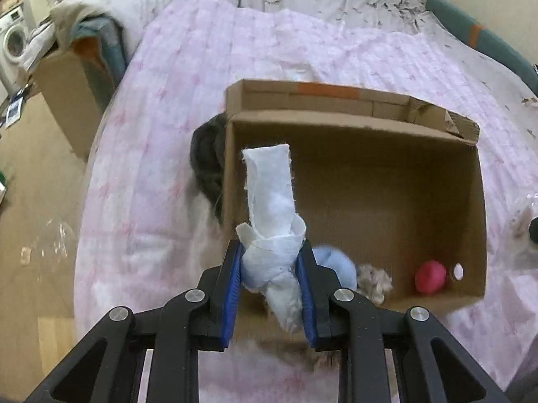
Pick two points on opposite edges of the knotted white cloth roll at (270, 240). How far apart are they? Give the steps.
Physical size ≈ 2.7 cm
Edge pixels: (243, 244), (305, 235)
Size in pixels = √((305 - 243)² + (244 - 235)²) = 63 px
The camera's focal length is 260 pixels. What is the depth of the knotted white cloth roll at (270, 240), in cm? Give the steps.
Depth = focal length × physical size / size in pixels = 260 × 2.7 / 63 = 11.1 cm
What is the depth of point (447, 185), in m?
0.28
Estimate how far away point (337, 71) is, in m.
0.53
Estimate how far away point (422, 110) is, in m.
0.34
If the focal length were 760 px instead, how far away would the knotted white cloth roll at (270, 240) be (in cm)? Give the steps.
Depth = focal length × physical size / size in pixels = 760 × 2.7 / 63 = 32.6 cm
